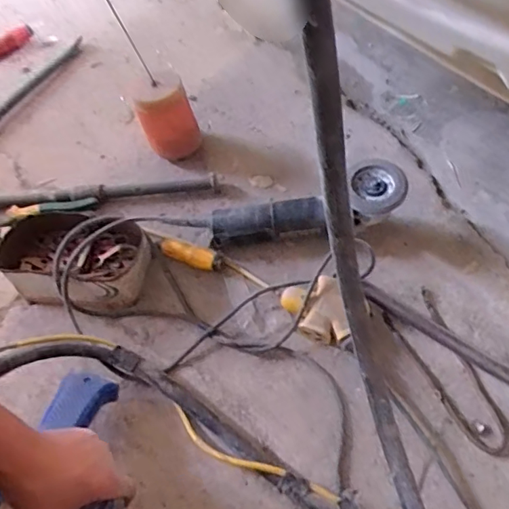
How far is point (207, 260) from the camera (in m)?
0.70
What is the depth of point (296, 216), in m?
0.68
